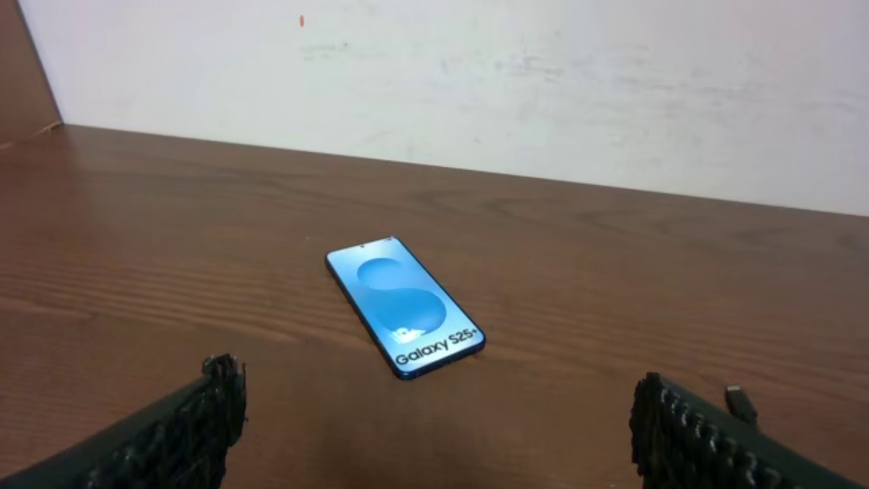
Prompt: How far is the phone located at (424, 332) in front of your fingers, counting only the direction they point?
Response: Roughly 0.198 m

Prompt: Give the lateral move that would center the gripper on the phone located at (424, 332).
Response: 0.010 m to the left

